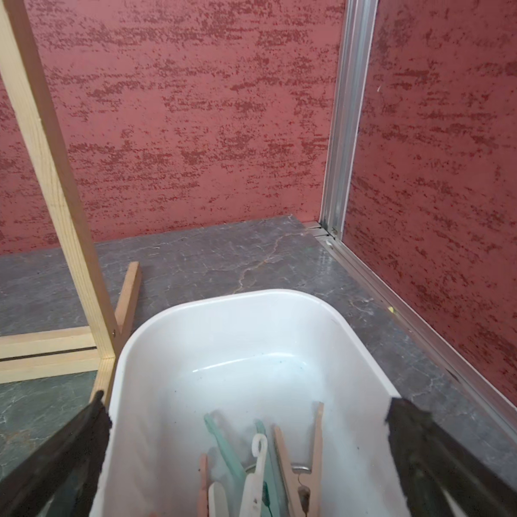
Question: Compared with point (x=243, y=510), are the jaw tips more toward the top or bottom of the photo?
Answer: Top

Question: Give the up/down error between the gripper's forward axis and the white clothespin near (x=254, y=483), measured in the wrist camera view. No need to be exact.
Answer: Down 99 millimeters

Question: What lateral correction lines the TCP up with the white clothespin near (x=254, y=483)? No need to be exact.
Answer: Right 5 millimeters

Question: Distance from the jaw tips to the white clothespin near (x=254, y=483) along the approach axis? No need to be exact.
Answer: 32 millimeters

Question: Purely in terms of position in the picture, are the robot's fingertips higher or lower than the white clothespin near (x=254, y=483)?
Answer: Higher

